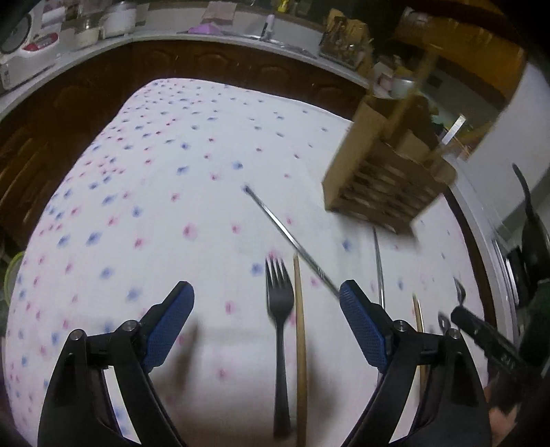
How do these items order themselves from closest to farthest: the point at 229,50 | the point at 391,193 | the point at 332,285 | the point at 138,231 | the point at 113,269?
the point at 113,269 < the point at 138,231 < the point at 332,285 < the point at 391,193 < the point at 229,50

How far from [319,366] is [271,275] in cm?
9.7

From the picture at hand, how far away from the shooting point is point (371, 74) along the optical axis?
1086 millimetres

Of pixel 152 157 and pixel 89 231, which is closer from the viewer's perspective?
pixel 89 231

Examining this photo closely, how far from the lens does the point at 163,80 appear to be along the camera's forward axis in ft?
1.166

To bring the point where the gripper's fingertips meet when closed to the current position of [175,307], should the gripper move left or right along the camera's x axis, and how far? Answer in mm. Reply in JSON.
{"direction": "left", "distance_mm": 44}

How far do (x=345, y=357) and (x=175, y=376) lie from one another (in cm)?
15.1

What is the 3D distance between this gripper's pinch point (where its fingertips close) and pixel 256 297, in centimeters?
5.5

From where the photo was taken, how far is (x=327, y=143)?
36.5 cm

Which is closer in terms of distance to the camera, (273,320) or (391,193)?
(273,320)

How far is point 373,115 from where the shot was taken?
17.7 cm

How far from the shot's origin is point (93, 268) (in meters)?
0.144

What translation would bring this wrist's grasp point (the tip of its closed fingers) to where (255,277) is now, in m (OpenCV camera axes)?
(-0.008, 0.012, 0.057)

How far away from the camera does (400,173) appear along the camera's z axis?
0.660ft

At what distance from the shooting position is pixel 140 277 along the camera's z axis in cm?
15.7

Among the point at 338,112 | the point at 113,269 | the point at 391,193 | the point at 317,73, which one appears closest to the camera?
the point at 113,269

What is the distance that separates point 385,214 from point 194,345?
0.898 ft

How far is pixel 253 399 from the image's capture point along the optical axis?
0.127 metres

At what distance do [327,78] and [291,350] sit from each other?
4.042ft

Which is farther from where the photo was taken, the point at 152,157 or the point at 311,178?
the point at 311,178

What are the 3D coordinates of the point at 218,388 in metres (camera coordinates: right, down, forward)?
(-0.035, 0.125, 0.126)

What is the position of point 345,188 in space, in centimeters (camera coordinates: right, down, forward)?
(9.4, -4.4, 23.3)

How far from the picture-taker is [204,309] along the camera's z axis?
0.523 ft

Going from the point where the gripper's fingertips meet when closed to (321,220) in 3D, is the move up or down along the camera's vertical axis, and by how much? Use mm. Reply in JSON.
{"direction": "up", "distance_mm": 41}

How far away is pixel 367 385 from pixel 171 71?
1.424 meters

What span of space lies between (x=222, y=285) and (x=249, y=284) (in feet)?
0.078

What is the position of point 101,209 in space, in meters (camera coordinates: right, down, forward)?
(-0.172, -0.018, 0.177)
